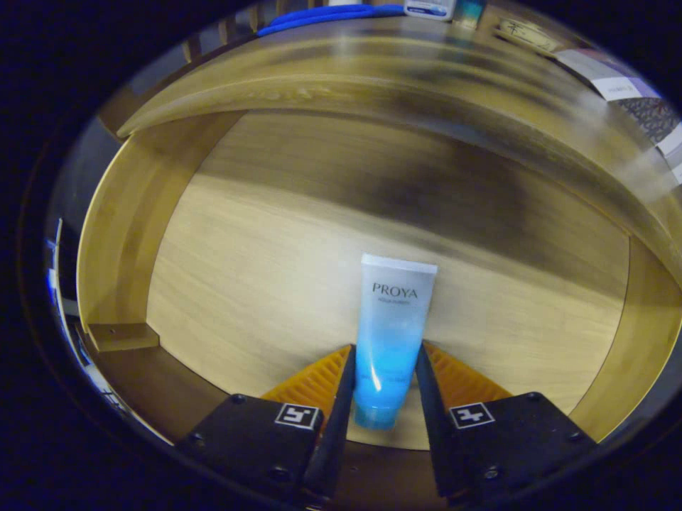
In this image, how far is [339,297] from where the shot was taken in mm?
152

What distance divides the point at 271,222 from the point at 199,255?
0.084 m

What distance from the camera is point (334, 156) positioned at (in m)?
0.161

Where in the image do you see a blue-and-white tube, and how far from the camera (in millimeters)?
[390,333], 111 millimeters

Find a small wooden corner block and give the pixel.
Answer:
(122, 336)

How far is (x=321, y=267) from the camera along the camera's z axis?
15.5cm

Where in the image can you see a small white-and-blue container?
(430, 8)

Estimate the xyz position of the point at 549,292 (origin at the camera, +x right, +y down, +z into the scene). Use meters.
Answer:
(0.159, 0.033, 0.120)

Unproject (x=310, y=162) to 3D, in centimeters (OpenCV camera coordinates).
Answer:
(-2.7, -8.2, 16.4)

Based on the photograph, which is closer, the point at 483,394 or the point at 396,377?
the point at 483,394

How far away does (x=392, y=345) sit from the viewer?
0.111 meters

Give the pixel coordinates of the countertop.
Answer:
(384, 64)

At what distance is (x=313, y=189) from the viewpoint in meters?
0.161

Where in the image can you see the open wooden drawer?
(121, 234)

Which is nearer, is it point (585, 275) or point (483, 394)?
point (483, 394)

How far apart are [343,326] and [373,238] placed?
7.2 centimetres

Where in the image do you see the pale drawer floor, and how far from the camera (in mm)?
(249, 284), 165 mm

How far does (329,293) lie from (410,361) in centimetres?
7.2

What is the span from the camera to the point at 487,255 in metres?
0.134

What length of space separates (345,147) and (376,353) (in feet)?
0.539

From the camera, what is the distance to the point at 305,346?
0.153 meters

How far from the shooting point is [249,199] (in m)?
0.171
